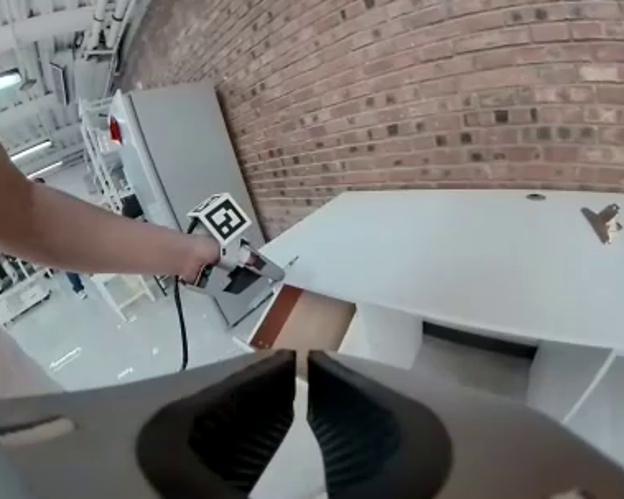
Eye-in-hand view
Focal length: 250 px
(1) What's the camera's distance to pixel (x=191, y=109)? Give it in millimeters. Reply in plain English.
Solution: Pixel (x=191, y=109) has a depth from the camera of 1180 mm.
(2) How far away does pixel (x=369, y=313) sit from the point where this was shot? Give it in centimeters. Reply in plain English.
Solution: Measured from the camera, pixel (x=369, y=313) is 62.7 cm away.
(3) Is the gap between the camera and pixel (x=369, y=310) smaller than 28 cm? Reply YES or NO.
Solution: NO
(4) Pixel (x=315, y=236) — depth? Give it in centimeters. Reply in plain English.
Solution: From the viewpoint of this photo, pixel (x=315, y=236) is 77.4 cm away.
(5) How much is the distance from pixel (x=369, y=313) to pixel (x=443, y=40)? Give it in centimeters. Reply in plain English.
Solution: The vector from pixel (x=369, y=313) to pixel (x=443, y=40) has a length of 86.1 cm.
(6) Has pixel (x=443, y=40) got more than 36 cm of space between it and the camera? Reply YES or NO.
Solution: YES
